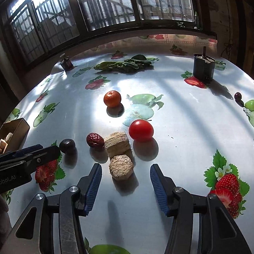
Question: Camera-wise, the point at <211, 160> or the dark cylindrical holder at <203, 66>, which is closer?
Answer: the point at <211, 160>

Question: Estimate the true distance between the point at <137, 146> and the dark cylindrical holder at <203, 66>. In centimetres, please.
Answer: 25.1 centimetres

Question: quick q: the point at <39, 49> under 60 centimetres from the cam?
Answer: no

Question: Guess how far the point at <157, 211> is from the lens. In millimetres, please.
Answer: 101 millimetres

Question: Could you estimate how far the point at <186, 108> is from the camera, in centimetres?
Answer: 19.2 centimetres

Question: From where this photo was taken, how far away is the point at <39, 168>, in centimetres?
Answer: 16.4 centimetres

